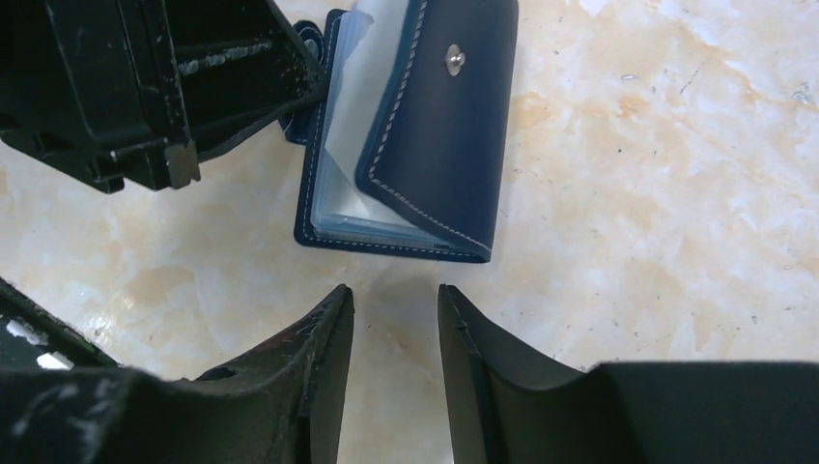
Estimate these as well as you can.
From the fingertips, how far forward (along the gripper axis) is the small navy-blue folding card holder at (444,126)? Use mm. 31
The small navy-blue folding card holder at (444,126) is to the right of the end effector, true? yes
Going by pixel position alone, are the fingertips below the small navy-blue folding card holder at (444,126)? yes
